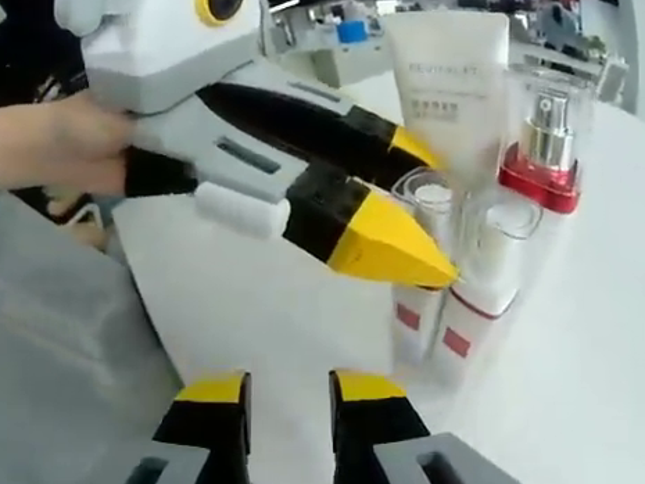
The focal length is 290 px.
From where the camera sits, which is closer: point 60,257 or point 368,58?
point 60,257

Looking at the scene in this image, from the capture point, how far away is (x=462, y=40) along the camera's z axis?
0.302ft

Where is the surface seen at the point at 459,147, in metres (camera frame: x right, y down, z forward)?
(0.065, -0.044, 0.123)

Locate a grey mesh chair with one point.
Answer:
(18, 354)

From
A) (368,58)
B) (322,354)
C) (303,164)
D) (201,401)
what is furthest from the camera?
(368,58)

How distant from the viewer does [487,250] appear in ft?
0.307

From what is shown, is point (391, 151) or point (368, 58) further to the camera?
point (368, 58)

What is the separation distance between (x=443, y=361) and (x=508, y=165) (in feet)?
0.348

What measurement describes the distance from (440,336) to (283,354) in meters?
0.113

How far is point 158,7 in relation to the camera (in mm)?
61

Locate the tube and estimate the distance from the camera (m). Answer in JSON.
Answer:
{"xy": [450, 70], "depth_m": 0.104}

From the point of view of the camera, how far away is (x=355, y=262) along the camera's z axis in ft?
0.316

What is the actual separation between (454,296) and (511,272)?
2.8cm

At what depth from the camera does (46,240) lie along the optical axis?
0.217 meters

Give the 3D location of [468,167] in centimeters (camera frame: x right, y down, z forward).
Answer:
(7.0, -3.5, 12.5)

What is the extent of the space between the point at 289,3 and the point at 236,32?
569.6 centimetres

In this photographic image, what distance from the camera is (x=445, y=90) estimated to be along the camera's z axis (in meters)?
0.111

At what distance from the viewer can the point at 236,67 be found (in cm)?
11.9

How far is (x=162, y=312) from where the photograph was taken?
252 mm

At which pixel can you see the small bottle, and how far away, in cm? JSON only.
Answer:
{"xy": [414, 319], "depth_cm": 14.1}
